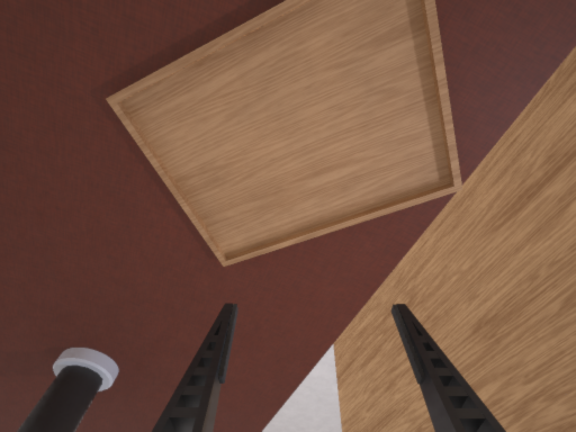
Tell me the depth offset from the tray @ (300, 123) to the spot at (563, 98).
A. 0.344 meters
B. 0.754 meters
A
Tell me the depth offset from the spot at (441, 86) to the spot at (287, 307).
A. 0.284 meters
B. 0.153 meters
B
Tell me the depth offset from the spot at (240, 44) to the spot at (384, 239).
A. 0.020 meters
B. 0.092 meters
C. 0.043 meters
B
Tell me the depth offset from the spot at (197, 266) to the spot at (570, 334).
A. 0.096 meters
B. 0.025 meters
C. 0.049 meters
A
